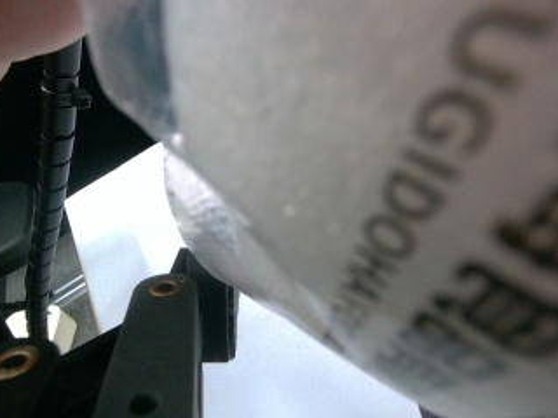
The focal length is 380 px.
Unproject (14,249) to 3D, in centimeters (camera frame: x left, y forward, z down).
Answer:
(15.8, 21.8, 2.5)

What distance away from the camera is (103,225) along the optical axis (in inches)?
13.21

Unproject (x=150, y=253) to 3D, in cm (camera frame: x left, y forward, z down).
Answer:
(10.3, 29.9, 3.6)

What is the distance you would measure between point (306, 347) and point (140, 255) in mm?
157

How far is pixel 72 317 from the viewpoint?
1.106 metres

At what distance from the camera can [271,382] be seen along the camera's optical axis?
211 mm

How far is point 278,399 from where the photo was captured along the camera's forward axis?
205 mm

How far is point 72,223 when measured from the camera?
34.9cm

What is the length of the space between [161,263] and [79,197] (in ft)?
0.485

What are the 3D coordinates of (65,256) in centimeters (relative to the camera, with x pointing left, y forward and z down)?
(73.8, 126.8, 16.6)

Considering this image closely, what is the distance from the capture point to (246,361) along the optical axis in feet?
0.731

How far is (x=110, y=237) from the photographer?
32.2 centimetres

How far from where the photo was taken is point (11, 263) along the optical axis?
21.9cm

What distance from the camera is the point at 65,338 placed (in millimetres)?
1030
